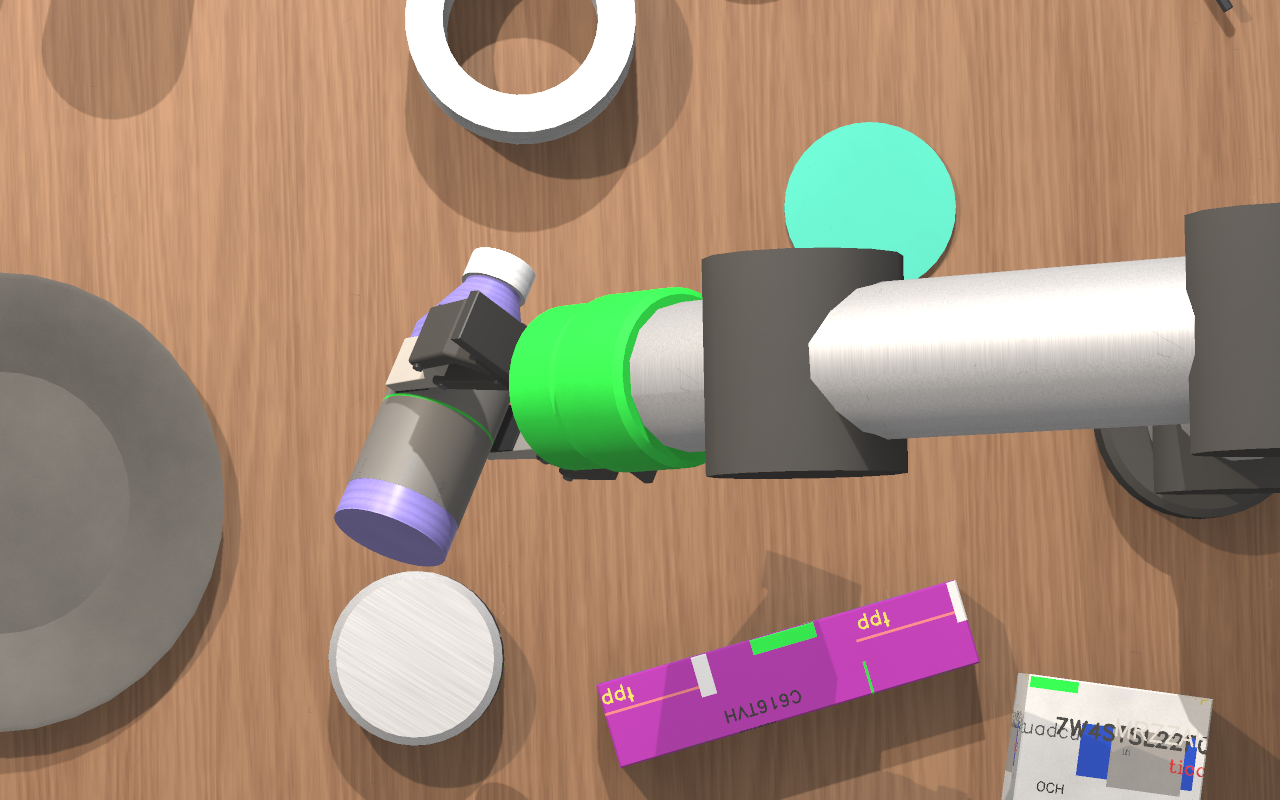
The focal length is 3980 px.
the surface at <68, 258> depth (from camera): 2.0 m
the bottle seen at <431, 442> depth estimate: 1.7 m
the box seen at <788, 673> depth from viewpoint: 1.9 m
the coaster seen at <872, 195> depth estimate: 2.0 m
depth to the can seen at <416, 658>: 1.9 m
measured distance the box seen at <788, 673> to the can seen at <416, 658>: 0.2 m
